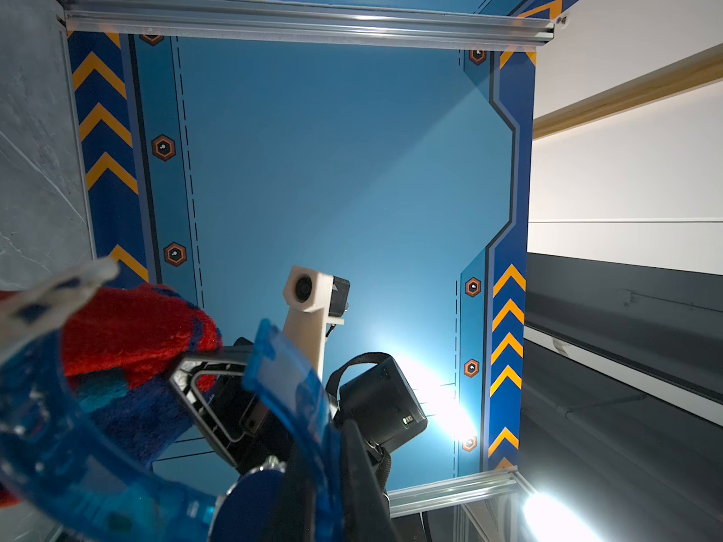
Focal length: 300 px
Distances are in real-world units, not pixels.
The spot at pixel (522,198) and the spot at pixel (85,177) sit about 92.3 cm from each other.
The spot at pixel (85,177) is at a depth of 48.4 cm.
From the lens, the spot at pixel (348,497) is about 6.8 cm away.
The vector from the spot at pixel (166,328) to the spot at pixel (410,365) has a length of 67.8 cm.
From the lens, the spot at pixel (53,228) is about 38.8 cm away.
